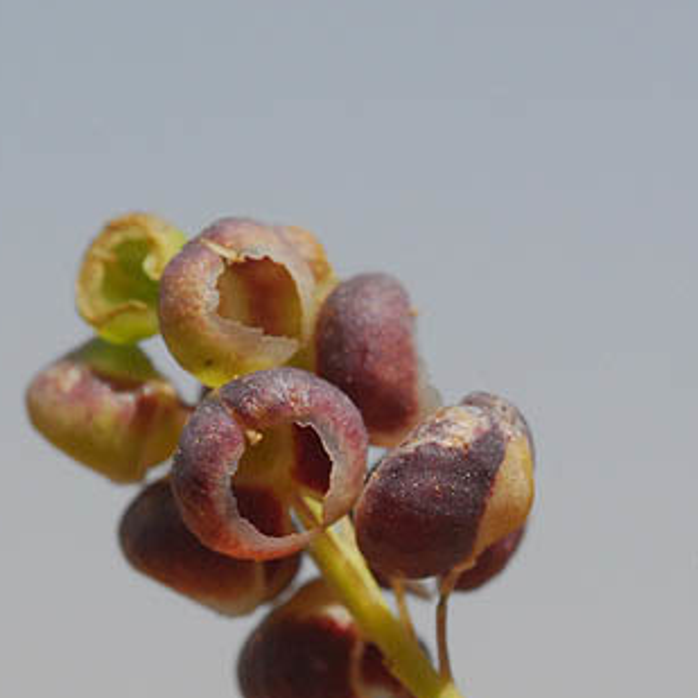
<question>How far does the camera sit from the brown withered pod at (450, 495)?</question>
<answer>About 0.107 metres from the camera.</answer>
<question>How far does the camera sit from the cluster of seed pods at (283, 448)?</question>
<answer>About 0.108 metres from the camera.</answer>
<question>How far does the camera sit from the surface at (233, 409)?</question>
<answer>About 0.105 metres from the camera.</answer>
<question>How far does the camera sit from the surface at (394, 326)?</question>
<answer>About 0.111 metres from the camera.</answer>
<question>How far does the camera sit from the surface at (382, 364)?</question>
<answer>About 0.111 metres from the camera.</answer>
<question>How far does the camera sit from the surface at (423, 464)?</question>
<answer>About 0.107 metres from the camera.</answer>
